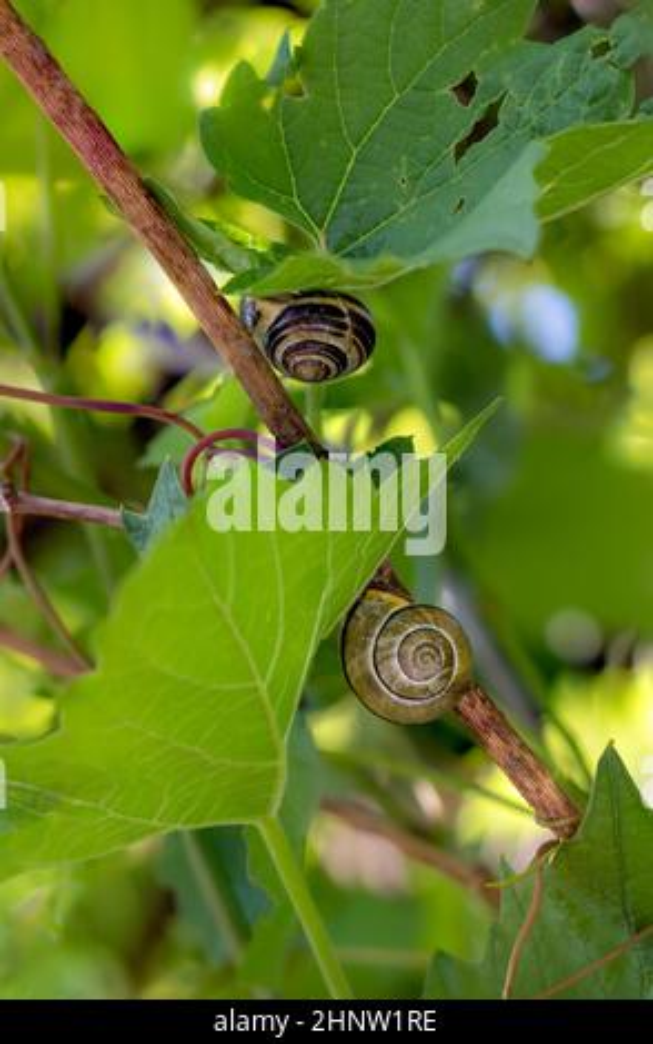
<question>I'm trying to figure out if the twig seen at <412, 847> or the vine stem seen at <305, 907> is closer to the camera. Which?
A. the twig
B. the vine stem</question>
<answer>B. the vine stem</answer>
<question>Is the width of the snail shell seen at <405, 658> above 0.008 metres?
A. No
B. Yes</question>
<answer>B. Yes</answer>
<question>Guess how far the brown woody stem seen at <518, 763> is from the lens.
A. 0.359 metres
B. 0.555 metres</question>
<answer>A. 0.359 metres</answer>
